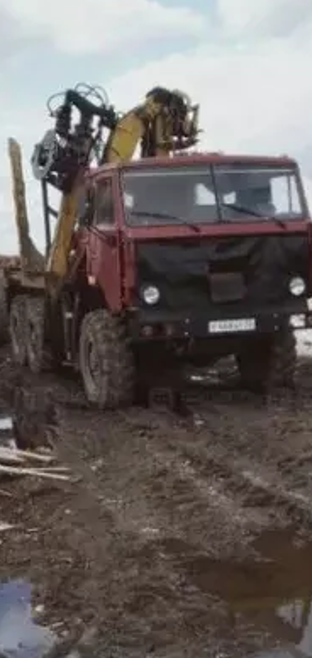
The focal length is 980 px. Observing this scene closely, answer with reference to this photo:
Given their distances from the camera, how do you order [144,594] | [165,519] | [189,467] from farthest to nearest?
[189,467], [165,519], [144,594]

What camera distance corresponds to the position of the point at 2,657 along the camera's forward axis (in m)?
4.22

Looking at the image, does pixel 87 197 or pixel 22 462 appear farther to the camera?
pixel 87 197

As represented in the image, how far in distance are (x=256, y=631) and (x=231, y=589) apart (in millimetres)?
598

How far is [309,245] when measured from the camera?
10.7m

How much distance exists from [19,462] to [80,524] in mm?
1936

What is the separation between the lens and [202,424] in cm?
948

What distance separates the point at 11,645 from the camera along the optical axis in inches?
172

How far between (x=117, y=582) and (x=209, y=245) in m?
5.56

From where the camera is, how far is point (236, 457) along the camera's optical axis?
798 centimetres

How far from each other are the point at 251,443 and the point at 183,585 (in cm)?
356

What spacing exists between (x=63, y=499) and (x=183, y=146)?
22.5ft

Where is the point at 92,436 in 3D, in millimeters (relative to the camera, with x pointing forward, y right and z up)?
(9205, -602, -1018)

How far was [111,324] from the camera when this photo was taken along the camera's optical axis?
10.5 meters

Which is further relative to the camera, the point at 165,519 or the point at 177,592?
the point at 165,519

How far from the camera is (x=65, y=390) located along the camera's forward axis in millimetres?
12337

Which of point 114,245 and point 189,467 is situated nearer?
point 189,467

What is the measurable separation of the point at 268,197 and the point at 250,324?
1467 mm

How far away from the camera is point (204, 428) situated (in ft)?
30.5

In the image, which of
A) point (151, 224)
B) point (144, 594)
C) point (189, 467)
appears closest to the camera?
point (144, 594)

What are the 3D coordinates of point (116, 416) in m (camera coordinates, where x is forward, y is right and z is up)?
(10.17, -0.42, -0.91)

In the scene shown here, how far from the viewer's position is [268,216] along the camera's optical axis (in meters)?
10.7

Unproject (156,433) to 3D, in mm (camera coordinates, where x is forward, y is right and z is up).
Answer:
(9119, 8, -976)
